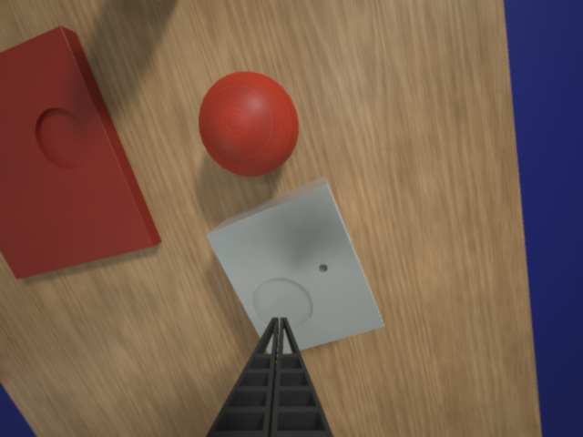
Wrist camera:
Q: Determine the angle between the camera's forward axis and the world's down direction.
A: 16 deg
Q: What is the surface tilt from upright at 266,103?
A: 53 deg
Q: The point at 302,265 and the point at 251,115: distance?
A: 9.9 centimeters
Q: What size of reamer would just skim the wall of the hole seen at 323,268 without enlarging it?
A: 0.6 centimeters
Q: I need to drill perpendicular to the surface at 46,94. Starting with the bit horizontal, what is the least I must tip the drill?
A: 90 deg
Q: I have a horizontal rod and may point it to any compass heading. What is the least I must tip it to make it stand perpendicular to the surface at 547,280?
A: 90 deg
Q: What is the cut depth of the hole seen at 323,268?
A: 0.7 centimeters
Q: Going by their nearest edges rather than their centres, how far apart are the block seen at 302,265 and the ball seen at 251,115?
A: 2.0 centimeters
